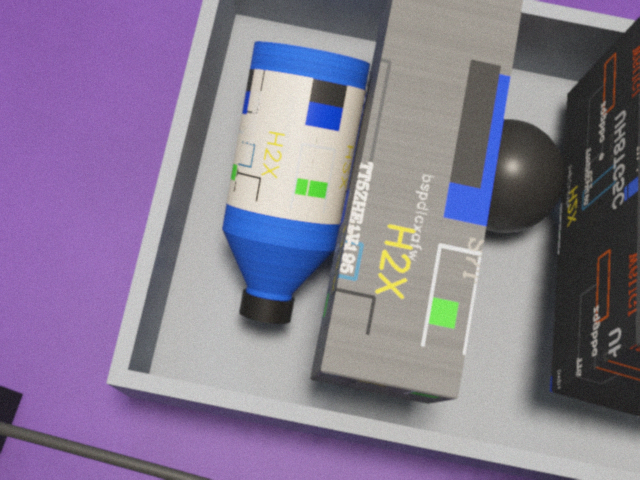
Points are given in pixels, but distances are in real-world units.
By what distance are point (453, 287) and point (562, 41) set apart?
0.197 meters

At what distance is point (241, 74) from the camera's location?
2.031 feet

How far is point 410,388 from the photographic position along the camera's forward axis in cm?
45.8

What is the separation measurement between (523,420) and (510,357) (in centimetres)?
3.7

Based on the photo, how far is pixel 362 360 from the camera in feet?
1.505

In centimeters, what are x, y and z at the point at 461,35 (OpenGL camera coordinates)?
(7.2, 10.4, -49.5)

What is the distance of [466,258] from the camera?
47.3 cm

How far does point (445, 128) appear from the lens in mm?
485

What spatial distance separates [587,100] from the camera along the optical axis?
1.856ft

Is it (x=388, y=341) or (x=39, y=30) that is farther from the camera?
(x=39, y=30)

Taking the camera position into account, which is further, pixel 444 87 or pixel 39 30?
pixel 39 30

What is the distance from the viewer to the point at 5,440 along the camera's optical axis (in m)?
0.558

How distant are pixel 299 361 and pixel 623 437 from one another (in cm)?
19.5

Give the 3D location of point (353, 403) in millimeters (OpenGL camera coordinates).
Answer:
(20, -96, -570)

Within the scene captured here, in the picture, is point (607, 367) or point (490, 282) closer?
point (607, 367)

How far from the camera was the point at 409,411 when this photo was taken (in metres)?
0.570

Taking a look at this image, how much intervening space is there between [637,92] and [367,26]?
17.9 centimetres
